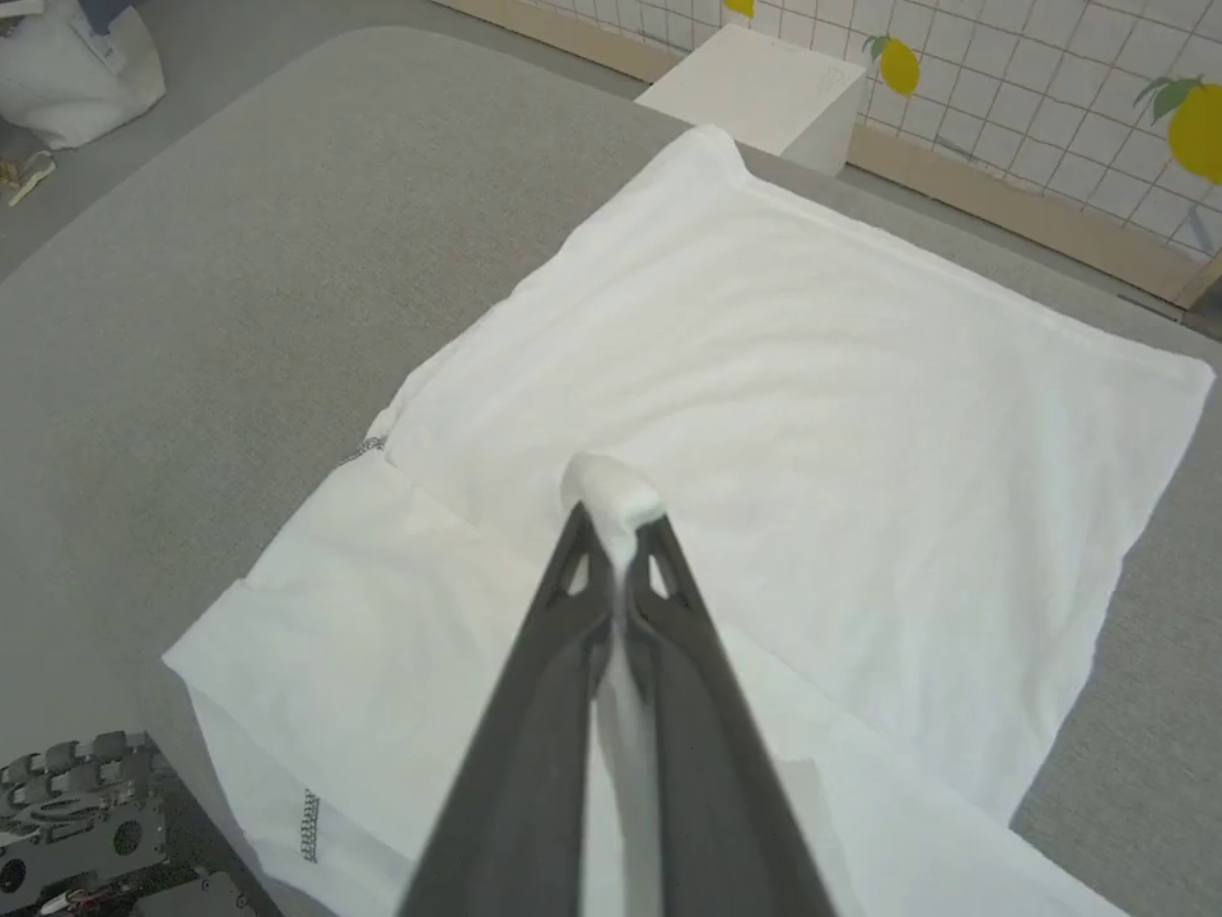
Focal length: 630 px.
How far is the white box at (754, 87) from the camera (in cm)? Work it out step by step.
True size: about 24.9 cm
Edges: (681, 61), (853, 123)
Apparent size = sqrt((853 - 681)^2 + (123 - 61)^2) = 183 px
Depth = focal length * true size / apparent size = 630 * 24.9 / 183 = 85.7 cm
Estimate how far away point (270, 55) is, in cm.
133.1
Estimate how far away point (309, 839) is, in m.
0.264
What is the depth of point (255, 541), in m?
0.335
